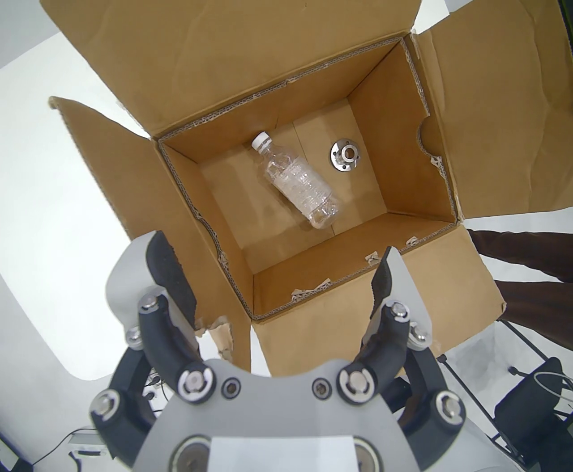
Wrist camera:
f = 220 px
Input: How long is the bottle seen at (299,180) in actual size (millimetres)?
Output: around 187 mm
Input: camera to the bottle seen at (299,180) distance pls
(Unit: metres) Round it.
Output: That's 0.35 m.
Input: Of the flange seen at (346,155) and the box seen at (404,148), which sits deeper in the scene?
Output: I think the flange.
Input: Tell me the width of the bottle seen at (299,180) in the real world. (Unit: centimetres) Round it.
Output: It's about 6 cm across.
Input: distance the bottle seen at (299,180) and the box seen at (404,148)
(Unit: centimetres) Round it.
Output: 16 cm
